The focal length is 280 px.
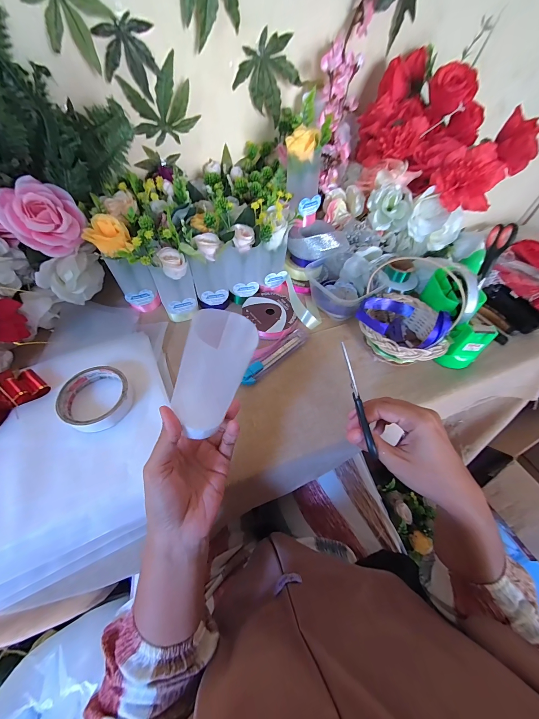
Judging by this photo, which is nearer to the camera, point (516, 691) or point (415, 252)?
point (516, 691)

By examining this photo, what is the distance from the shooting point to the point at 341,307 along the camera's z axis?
1.574ft

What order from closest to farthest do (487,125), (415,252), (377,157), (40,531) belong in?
1. (40,531)
2. (377,157)
3. (415,252)
4. (487,125)

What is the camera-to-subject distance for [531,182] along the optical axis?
954mm

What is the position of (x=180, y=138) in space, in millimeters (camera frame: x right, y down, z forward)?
(-148, -367, 469)

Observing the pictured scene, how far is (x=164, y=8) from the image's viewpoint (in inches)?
14.41

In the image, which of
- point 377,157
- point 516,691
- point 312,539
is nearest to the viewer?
point 516,691

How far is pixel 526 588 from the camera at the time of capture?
0.28m

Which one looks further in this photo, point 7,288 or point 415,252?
point 415,252

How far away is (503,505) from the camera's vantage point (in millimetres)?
617

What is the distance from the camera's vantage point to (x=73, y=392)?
39.3 cm

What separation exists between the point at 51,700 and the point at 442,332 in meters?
0.87

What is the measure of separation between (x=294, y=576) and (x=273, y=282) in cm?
43.2

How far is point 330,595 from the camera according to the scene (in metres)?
0.30

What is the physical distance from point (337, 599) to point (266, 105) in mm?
704

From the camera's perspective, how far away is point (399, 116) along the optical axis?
458 millimetres

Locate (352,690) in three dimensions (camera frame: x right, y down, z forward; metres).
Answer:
(0.061, 0.242, 0.207)

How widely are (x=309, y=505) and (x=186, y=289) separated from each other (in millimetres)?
403

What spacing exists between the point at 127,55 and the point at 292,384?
50.2 centimetres

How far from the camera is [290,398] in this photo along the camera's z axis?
404mm

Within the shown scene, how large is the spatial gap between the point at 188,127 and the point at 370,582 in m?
0.70

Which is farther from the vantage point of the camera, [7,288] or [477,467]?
[477,467]

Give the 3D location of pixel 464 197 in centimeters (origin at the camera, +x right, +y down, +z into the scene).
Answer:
(30.6, -25.4, 44.3)
